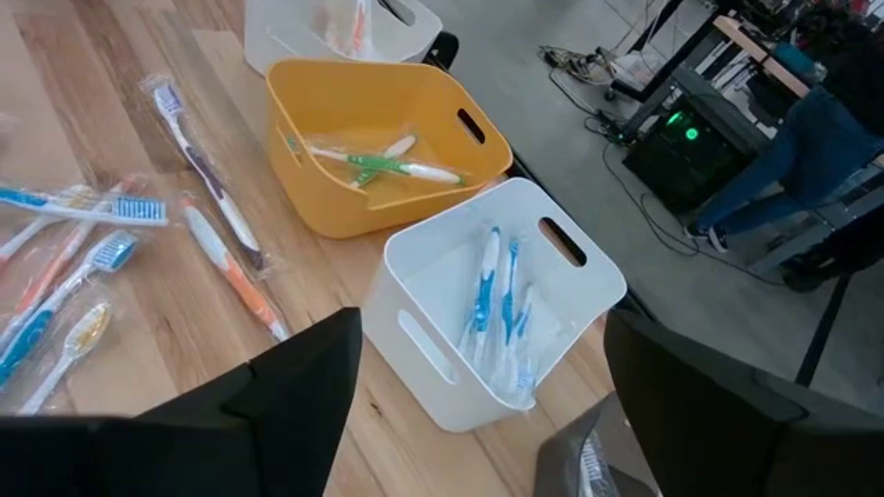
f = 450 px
The white handle at (44, 391), compared to the orange bin at (351, 102), appears on the left side in the image.
Since the white toothbrush at (84, 336) won't move, the orange bin at (351, 102) must go to the left in the image to meet it.
best vertical move in the frame to get closer to the white toothbrush at (84, 336): down
Along the image's vertical axis, the orange bin at (351, 102) is displaced from the white toothbrush at (84, 336) in this direction: up.
toward the orange bin at (351, 102), the camera-relative depth direction for the white toothbrush at (84, 336): farther
best vertical move in the frame to get away from the white handle at (44, 391): up
